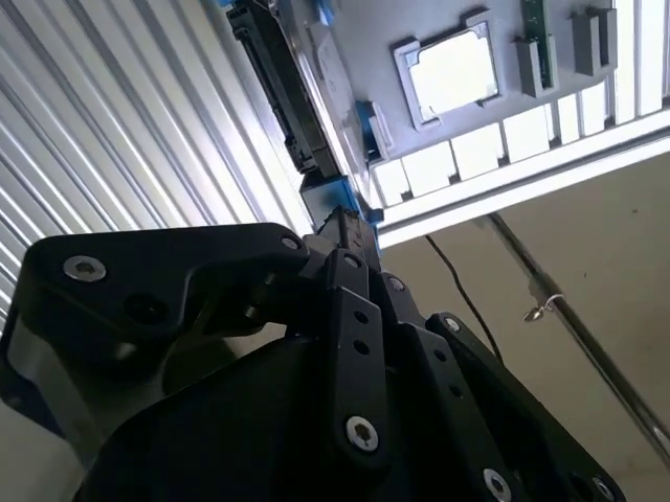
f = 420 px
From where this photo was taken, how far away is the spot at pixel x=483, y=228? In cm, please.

129.6 cm, roughly.

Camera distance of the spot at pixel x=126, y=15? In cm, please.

Approximately 27.1 cm.

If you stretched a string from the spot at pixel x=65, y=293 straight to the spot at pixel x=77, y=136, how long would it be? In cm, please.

Approximately 30.7 cm.

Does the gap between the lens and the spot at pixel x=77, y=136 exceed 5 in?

Yes.

